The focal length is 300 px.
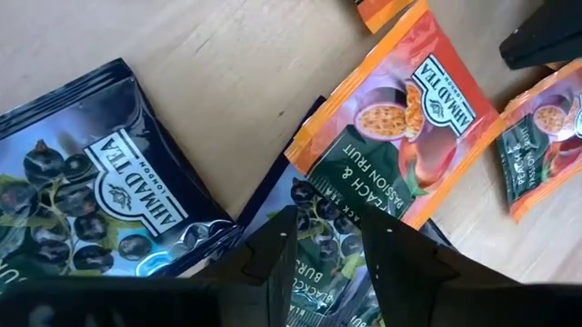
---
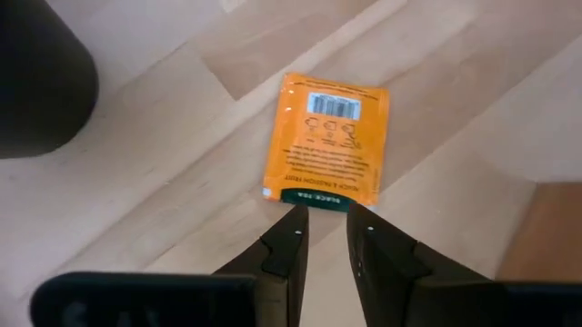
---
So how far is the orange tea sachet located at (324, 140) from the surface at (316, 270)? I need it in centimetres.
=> 7.4
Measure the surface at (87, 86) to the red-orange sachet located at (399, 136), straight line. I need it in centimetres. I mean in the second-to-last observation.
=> 10.1
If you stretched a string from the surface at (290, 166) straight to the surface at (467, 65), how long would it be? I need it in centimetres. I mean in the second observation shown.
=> 12.6
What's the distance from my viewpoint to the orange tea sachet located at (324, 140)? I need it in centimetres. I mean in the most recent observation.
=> 16.8
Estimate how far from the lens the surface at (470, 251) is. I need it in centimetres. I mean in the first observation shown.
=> 15.3
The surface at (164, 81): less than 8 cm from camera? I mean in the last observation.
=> No
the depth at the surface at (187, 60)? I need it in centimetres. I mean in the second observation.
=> 17.2
